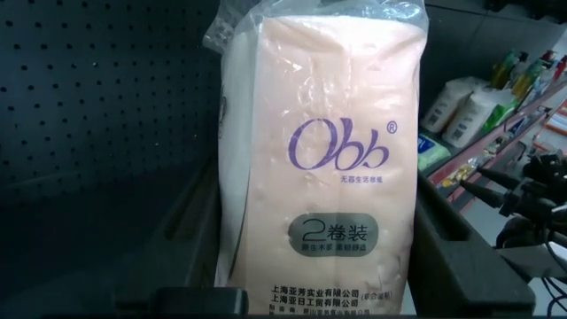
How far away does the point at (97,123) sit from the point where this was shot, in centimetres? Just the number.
44.7

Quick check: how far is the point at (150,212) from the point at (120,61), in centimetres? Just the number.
23.6

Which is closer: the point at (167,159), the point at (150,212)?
point at (150,212)

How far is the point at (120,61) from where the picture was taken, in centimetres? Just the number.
42.8

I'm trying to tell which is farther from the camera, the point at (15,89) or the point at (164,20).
point at (164,20)

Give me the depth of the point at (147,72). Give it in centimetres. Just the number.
45.8

